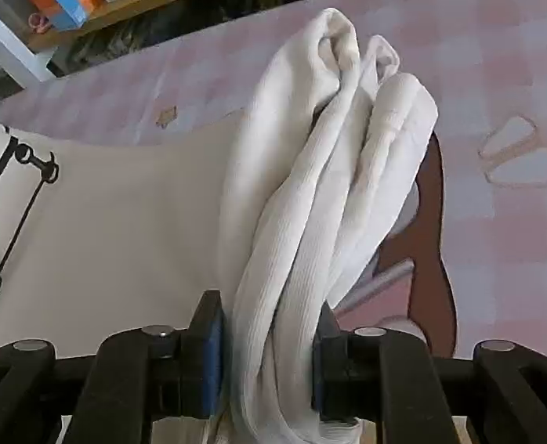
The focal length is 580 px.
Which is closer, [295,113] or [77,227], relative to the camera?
[295,113]

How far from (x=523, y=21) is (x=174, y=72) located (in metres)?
0.29

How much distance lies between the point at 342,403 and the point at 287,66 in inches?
3.07

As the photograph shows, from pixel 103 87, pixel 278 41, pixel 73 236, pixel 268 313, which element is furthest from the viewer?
pixel 103 87

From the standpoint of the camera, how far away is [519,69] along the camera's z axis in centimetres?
29.9

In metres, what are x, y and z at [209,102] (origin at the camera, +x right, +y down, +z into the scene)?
(-0.047, -0.087, 0.424)

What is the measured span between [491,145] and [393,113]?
0.18 metres

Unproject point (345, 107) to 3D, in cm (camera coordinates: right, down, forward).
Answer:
(1.6, -2.5, 12.7)

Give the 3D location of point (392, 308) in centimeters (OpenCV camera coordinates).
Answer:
(5.4, 4.0, 26.3)

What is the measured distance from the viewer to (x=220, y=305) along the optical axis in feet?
0.40

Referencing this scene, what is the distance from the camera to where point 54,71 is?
65.2 centimetres

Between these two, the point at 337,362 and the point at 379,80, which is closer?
the point at 337,362

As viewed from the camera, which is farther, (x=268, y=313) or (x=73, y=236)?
(x=73, y=236)

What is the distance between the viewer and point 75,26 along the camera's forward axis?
0.55 metres

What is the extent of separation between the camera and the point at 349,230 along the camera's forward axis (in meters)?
0.12

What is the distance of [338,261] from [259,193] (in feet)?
0.08

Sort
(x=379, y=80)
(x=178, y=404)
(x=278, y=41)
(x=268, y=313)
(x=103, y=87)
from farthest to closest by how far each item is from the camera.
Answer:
(x=103, y=87), (x=278, y=41), (x=379, y=80), (x=268, y=313), (x=178, y=404)

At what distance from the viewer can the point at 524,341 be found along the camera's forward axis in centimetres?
22.2

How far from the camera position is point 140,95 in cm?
48.4

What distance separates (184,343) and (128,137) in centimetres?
38.1

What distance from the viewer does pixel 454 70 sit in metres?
0.32

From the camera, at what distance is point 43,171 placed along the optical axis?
26.1cm
